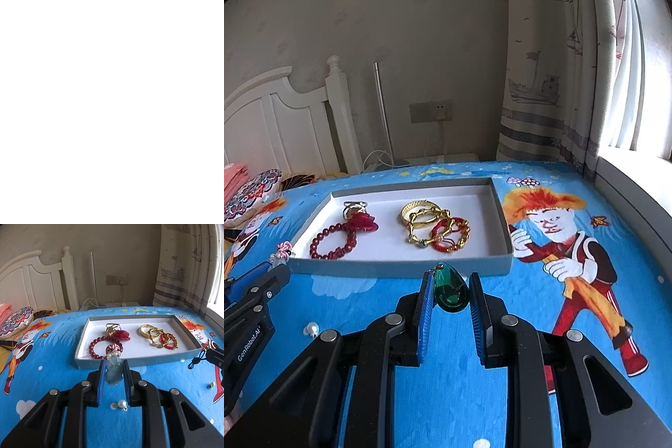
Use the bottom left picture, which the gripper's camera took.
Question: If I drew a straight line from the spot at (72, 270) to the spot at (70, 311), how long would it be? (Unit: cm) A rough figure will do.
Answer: 35 cm

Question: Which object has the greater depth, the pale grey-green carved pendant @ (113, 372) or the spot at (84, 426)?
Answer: The pale grey-green carved pendant @ (113, 372)

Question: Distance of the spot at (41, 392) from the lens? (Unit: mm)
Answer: 160 mm

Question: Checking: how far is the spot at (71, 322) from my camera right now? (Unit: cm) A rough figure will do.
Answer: 36 cm

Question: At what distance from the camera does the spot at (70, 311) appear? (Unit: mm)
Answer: 839 mm

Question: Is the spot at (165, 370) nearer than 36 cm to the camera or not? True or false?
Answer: True

